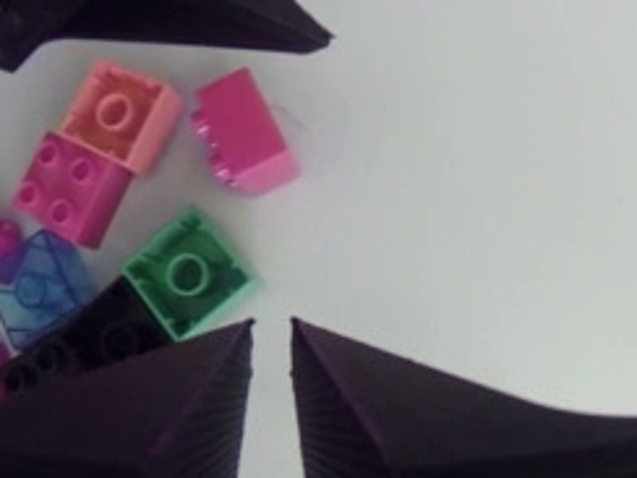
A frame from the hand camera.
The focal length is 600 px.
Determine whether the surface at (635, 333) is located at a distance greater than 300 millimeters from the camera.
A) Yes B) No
B
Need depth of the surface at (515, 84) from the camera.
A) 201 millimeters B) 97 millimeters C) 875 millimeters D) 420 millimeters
A
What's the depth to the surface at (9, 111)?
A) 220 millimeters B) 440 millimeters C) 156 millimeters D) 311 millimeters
A
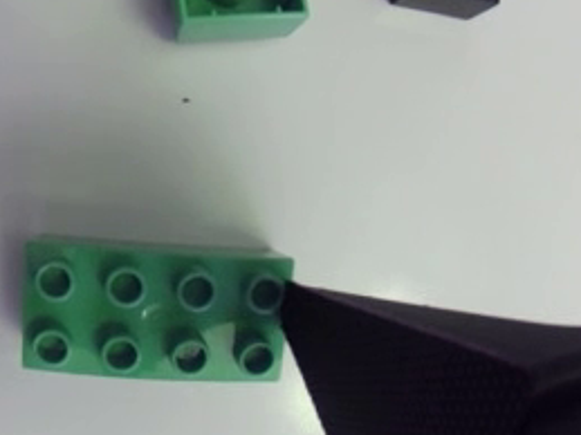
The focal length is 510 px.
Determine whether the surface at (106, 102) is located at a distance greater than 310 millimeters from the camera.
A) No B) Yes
A
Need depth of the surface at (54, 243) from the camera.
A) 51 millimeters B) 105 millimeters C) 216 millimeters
B
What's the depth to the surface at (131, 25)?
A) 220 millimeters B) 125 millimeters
B
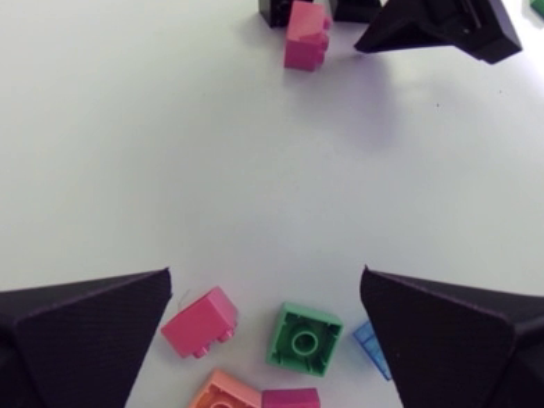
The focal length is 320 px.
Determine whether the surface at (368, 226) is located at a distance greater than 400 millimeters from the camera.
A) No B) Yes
A
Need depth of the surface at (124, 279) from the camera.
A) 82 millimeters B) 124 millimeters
A
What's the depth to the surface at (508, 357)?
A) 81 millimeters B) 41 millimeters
B
